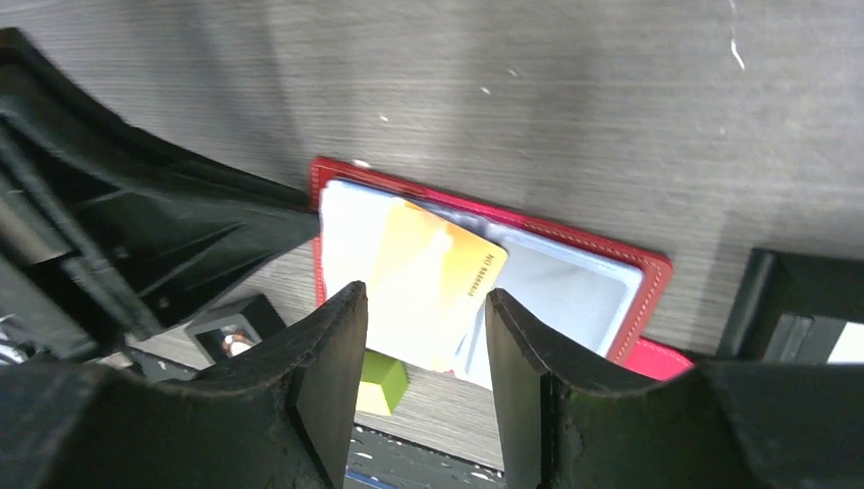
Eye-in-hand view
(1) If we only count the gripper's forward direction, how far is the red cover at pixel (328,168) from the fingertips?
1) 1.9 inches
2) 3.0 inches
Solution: 2
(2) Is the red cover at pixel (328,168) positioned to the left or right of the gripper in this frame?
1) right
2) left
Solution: 2
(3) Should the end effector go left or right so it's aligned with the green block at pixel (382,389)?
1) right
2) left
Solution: 2
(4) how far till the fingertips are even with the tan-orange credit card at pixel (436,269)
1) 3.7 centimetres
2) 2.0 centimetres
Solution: 1
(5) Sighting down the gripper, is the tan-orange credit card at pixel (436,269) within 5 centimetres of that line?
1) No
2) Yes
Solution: 2
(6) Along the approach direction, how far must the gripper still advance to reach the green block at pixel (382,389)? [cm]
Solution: 0.9 centimetres
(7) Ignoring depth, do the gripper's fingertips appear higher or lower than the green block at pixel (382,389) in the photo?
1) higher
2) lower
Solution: 1
